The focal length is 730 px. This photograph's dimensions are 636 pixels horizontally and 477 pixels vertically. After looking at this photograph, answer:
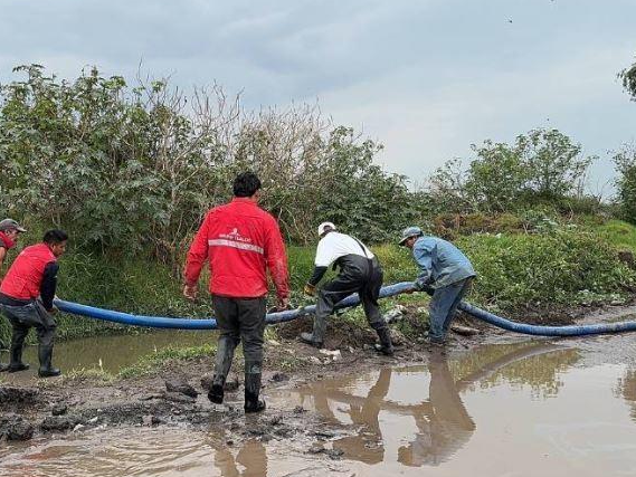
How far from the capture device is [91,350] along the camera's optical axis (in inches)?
379

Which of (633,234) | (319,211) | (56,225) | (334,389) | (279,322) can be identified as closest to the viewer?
(334,389)

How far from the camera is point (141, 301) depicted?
36.6 feet

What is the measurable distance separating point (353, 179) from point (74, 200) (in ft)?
25.3

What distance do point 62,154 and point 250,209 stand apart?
5.52 meters

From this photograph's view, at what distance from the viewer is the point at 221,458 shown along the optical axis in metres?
4.71

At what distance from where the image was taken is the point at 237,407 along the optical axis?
20.0 ft

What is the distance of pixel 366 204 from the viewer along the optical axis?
1692cm

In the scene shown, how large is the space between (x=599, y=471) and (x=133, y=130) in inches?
340

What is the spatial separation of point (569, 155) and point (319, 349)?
47.9ft

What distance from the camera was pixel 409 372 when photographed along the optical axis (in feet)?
25.8

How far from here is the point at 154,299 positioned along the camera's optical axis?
36.9 feet

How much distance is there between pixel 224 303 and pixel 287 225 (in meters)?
9.78

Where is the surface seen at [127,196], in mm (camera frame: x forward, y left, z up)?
(10703, 2830, 634)

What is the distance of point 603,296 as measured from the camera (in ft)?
43.9

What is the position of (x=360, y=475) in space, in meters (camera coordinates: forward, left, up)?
(4.49, -0.26, -1.46)

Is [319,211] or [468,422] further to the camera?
[319,211]

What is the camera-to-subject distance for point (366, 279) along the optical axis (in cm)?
833

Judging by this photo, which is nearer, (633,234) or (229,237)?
(229,237)

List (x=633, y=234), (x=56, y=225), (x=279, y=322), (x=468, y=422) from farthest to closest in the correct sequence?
1. (x=633, y=234)
2. (x=56, y=225)
3. (x=279, y=322)
4. (x=468, y=422)

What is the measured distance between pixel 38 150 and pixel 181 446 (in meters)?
6.73

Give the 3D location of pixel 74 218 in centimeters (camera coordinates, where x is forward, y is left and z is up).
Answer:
(1071, 365, 30)

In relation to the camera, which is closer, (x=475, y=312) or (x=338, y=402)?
(x=338, y=402)
